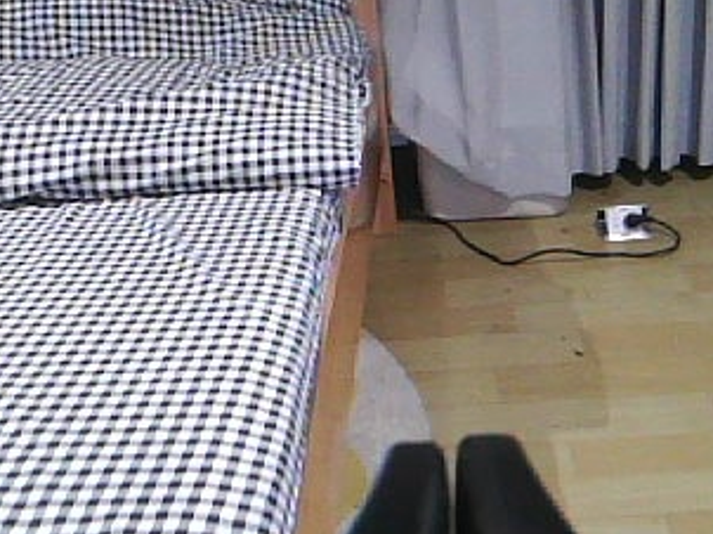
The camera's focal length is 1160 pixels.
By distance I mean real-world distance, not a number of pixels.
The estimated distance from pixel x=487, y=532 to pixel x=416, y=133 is two hundred forty-four centimetres.
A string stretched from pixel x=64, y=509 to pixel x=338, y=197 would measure seventy-five centimetres.
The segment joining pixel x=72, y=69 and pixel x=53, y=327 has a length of seventy-four centimetres.
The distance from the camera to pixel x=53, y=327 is one hundred twenty-five centimetres.
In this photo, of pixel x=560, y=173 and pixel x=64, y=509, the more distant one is pixel x=560, y=173.
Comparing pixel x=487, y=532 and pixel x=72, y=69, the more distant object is pixel x=72, y=69.
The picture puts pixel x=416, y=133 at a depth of two hundred fifty-two centimetres.
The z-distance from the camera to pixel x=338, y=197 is one hundred sixty-one centimetres.
